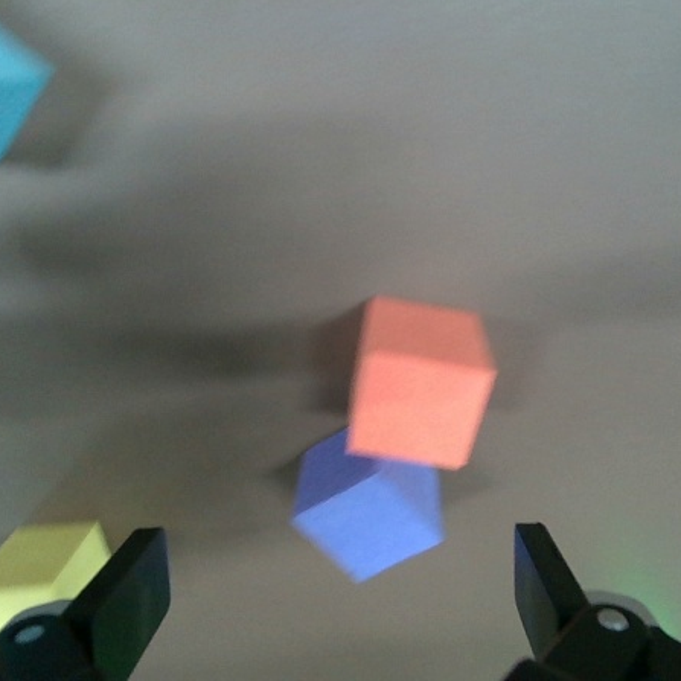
Should I tell a person facing the camera to turn to their left from the orange block @ (425, 364) to find the yellow block @ (41, 565)?
No.

Would the orange block @ (425, 364) have a smaller row number than the yellow block @ (41, 565) in an image array where row 0 is the top?
Yes.

If I drag the light blue block @ (367, 512) straight toward the yellow block @ (41, 565), which way does it move in the image, left or right?
Left.

If you slide a card upward over the picture from the bottom, which of the light blue block @ (367, 512) or the orange block @ (425, 364) disappears later?
The orange block.

